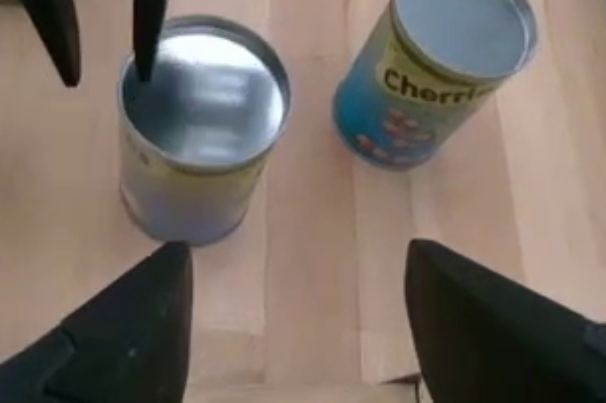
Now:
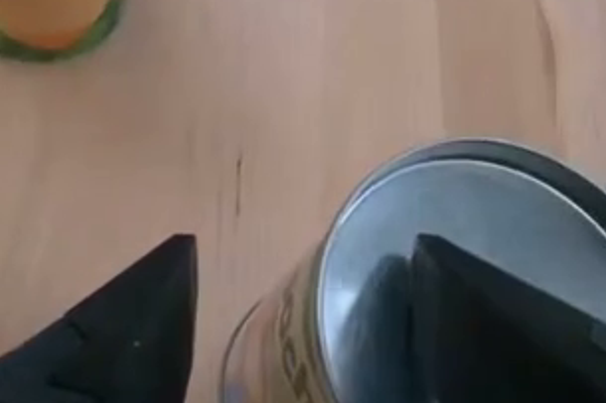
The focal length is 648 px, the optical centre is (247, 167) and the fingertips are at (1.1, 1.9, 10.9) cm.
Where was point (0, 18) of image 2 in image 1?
out of view
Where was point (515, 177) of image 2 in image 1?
[226, 39]
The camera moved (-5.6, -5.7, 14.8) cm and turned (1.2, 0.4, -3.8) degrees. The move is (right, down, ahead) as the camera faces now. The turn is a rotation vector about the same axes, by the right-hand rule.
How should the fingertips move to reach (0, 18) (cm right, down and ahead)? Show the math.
In image 1: out of view, so can't triangulate
Depth ≈ 19.6 cm
Right of the camera = (x - centre x) · depth / focal length = (0 - 247) · 19.6 / 648 = -7.5 cm
Down from the camera = (y - centre y) · depth / focal length = (18 - 167) · 19.6 / 648 = -4.5 cm
From the fingertips = (right, down, depth) - fingertips = (-7.5, -4.5, 19.6) - (1.1, 1.9, 10.9) = (-8.6, -6.4, 8.7) cm
Would the fingertips close on that exact spot? no
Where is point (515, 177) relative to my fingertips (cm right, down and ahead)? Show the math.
In image 1: (226, 39)
Lens distortion: small
Corrected for the turn = (226, 39) rotated by (-1.2, -0.4, 3.8) degrees = (230, 52)
Shift in x = 230 - 515 = -285 px
Pixels from centre = 230 - 247 = -17 px
Depth = (focal length · move right - pixels from centre · move ahead) / shift = (648 · (-5.6) - (-17) · 14.8) / (-285) = (-3628.8 - (-251.6)) / (-285) = -3377.2 / (-285) = 11.8 cm
Right of the camera = (x - centre x) · depth / focal length = (515 - 247) · 11.8 / 648 = 4.9 cm
Down from the camera = (y - centre y) · depth / focal length = (177 - 167) · 11.8 / 648 = 0.2 cm
From the fingertips = (right, down, depth) - fingertips = (4.9, 0.2, 11.8) - (1.1, 1.9, 10.9) = (3.8, -1.7, 0.9) cm
Would the fingertips close on that exact spot? no
